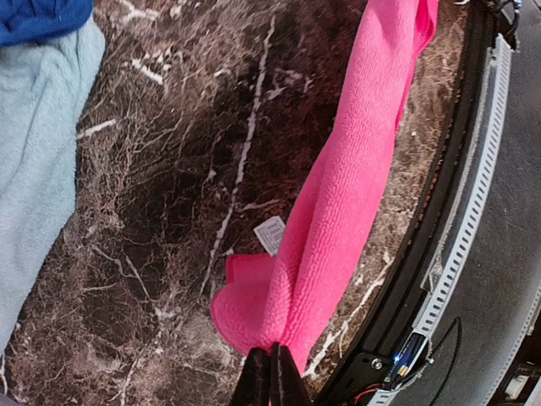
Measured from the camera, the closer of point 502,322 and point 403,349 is point 403,349.
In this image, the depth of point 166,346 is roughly 0.250 m.
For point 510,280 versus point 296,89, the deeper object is point 510,280.
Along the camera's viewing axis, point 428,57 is 0.300 m out.
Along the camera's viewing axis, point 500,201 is 0.341 m out.
